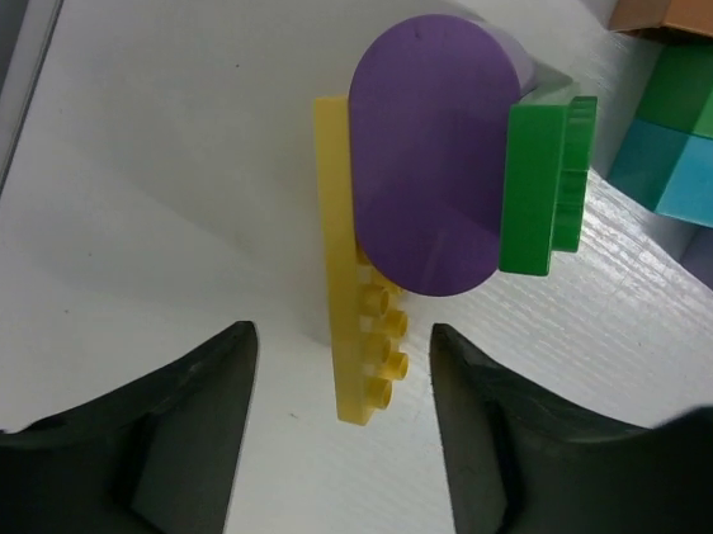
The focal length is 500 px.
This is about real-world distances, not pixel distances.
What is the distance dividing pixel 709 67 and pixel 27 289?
22.3cm

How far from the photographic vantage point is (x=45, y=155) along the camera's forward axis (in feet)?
0.537

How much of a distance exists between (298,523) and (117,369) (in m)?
0.103

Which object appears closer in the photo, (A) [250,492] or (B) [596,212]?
(B) [596,212]

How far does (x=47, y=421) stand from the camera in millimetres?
76

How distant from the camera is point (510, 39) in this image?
0.121 m

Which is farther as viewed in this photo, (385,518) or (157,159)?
(385,518)

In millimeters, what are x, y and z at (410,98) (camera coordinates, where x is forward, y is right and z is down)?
(108, 12, -36)

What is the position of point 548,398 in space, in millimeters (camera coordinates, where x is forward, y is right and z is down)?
(87, 34, 24)

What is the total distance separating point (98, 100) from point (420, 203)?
11.0 centimetres

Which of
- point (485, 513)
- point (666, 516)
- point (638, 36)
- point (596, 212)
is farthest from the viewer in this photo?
point (596, 212)

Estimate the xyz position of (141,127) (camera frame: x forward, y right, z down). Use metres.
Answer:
(0.157, -0.068, -0.044)

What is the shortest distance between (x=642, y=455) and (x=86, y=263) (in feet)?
0.605

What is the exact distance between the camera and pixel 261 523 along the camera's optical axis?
22.0 cm

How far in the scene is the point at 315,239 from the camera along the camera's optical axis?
0.165 meters

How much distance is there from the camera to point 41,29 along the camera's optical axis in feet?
0.498

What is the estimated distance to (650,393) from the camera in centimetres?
17.3

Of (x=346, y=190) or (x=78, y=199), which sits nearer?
(x=346, y=190)

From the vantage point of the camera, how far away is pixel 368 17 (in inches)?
5.46

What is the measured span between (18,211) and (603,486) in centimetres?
19.4

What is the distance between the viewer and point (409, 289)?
12.5cm

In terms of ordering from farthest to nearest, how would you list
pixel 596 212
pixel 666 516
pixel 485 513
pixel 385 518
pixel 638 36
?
pixel 385 518 > pixel 596 212 > pixel 638 36 > pixel 485 513 > pixel 666 516

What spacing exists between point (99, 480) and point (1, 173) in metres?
0.152
